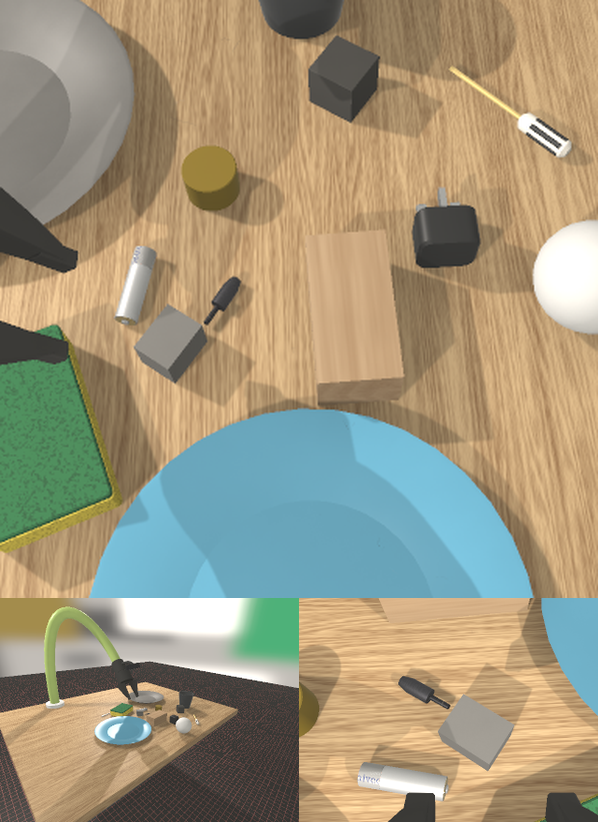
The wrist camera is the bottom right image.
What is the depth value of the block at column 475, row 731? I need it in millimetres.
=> 201 mm
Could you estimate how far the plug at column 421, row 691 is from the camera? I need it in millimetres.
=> 228 mm
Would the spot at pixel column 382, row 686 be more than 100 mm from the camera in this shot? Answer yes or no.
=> yes
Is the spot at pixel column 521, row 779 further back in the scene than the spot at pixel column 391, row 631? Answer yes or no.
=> no
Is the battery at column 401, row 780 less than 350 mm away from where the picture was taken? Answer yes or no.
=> yes
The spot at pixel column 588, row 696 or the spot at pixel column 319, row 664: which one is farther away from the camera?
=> the spot at pixel column 319, row 664
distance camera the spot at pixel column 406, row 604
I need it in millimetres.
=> 235 mm
